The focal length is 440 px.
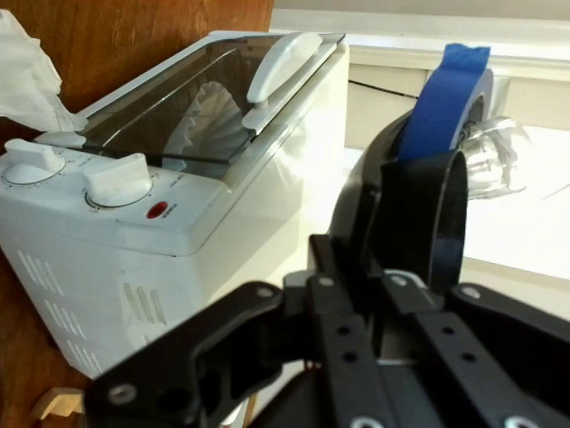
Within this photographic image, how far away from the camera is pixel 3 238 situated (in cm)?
30.7

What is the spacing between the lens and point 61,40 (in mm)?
364

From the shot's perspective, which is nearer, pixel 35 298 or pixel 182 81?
pixel 35 298

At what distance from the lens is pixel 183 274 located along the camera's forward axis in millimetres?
257

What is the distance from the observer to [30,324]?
1.295 ft

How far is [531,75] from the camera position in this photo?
3156 mm

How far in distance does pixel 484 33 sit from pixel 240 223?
86.74 inches

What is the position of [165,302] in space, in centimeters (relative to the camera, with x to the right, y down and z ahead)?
(-7.8, 5.8, 27.8)

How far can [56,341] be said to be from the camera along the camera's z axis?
39.5cm

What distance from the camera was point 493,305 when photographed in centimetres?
11.8

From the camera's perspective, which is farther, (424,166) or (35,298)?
(35,298)

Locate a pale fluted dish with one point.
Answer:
[211,116]

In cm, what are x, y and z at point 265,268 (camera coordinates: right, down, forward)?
(-1.6, 4.5, 35.9)

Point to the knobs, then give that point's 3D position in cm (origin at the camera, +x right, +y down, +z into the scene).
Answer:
(118, 181), at (-10.2, -2.0, 26.1)

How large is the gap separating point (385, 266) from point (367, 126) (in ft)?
11.278

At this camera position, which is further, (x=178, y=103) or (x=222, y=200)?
(x=178, y=103)

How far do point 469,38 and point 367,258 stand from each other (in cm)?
230.9

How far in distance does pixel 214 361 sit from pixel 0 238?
288mm

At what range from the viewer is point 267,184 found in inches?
13.06
